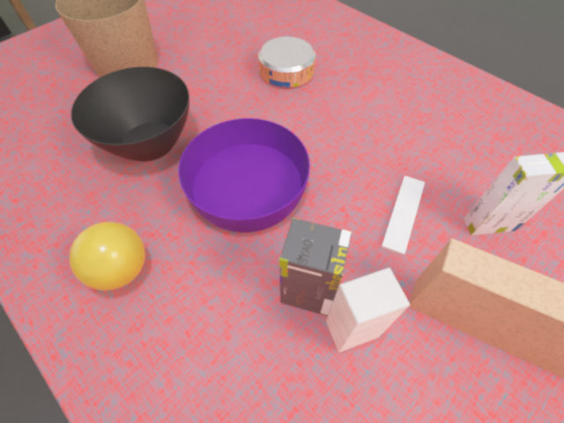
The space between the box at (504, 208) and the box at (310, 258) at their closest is 164 mm.
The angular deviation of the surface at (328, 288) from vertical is 0 degrees.
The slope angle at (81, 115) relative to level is 71 degrees.
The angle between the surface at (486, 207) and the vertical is 0 degrees.
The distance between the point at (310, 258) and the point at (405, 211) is 187 mm.
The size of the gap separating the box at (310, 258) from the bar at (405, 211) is 65 mm.
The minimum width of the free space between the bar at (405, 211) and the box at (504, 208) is 52 mm.
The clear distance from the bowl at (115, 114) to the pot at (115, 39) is 60 mm.
